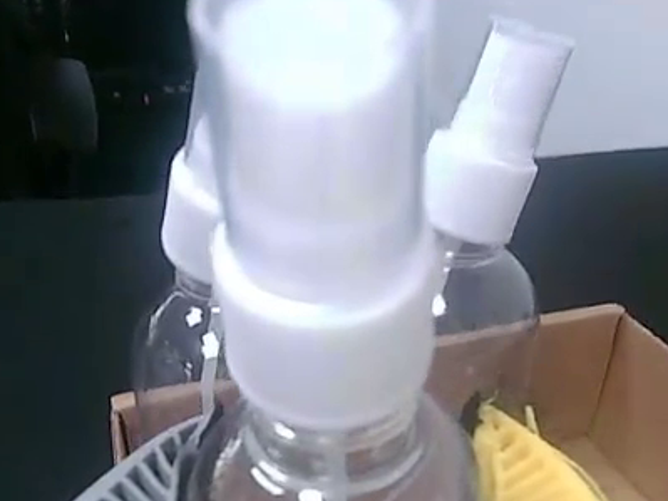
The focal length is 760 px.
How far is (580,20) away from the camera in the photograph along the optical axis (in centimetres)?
123.8

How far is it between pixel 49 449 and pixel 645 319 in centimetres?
25.2

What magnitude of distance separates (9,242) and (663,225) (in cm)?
34.5

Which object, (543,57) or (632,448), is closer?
(543,57)

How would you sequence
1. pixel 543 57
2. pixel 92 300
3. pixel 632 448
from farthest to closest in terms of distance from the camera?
pixel 92 300 → pixel 632 448 → pixel 543 57

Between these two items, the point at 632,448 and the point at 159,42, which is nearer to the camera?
the point at 632,448

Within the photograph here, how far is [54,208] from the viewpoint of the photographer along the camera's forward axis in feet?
1.33

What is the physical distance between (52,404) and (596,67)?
1.11m

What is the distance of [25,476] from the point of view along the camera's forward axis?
0.792 feet

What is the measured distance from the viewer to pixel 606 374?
24.2cm

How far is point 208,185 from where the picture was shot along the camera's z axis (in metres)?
0.14

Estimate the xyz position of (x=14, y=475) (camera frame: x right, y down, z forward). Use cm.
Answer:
(-10.3, 7.2, 24.2)

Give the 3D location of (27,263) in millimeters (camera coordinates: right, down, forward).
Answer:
(-143, 6, 356)

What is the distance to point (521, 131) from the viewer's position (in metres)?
0.14

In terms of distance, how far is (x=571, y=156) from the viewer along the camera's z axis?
1.659 ft

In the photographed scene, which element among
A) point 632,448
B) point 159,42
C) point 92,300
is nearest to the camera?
point 632,448

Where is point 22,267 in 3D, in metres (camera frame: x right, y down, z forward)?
(-0.144, 0.008, 0.353)

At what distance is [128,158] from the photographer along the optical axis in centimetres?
148.7

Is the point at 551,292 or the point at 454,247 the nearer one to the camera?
the point at 454,247

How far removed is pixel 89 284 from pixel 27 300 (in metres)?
0.03

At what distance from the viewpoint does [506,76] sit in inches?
5.52

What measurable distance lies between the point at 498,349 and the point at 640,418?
98 millimetres

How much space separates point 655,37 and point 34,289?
0.98 metres
